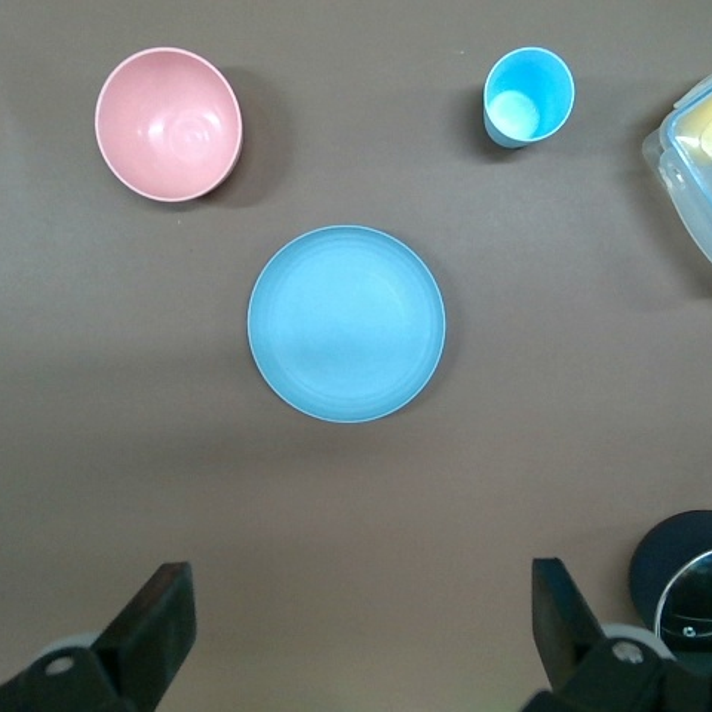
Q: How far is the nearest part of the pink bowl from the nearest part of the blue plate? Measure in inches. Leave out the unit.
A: 3.4
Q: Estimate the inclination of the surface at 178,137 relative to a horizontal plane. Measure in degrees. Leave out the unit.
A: 10
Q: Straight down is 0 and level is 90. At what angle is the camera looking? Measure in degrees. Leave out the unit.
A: 10
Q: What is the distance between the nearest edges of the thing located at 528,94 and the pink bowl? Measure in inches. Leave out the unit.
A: 9.1
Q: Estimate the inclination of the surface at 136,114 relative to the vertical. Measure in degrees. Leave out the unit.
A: 39
